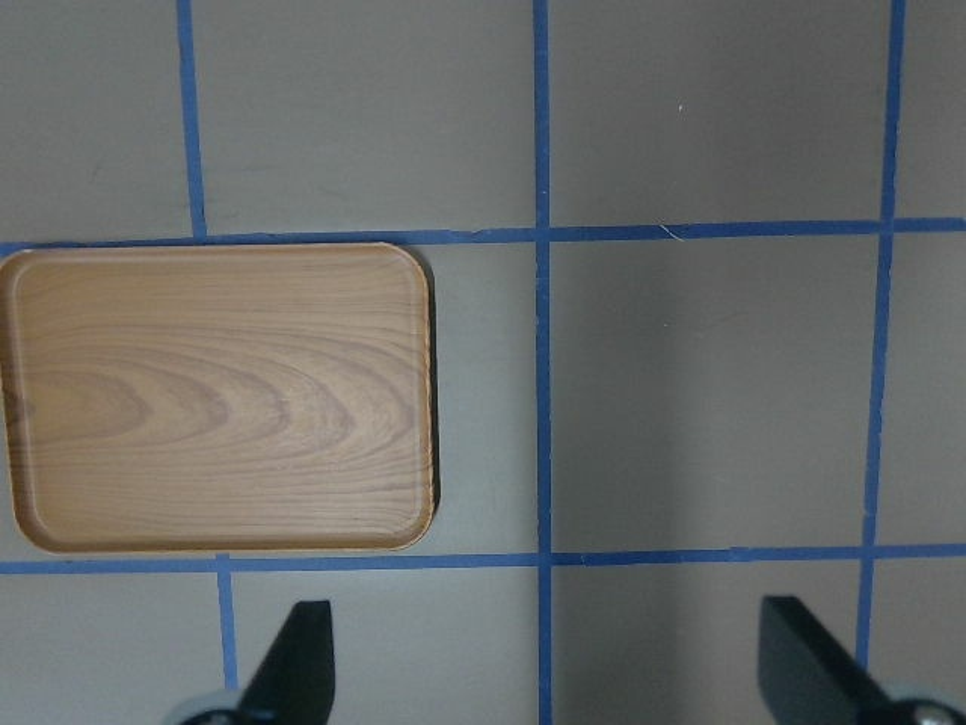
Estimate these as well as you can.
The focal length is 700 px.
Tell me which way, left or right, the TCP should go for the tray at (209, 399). left
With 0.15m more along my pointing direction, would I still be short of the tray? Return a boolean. true
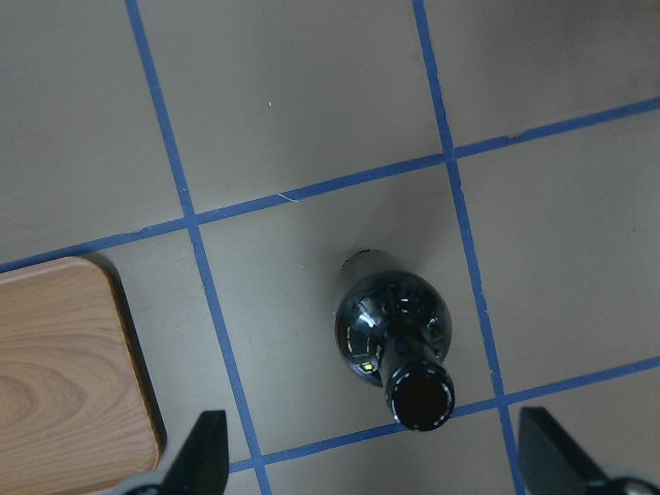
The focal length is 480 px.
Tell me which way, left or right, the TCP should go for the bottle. right
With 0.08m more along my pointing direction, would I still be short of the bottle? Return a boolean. true
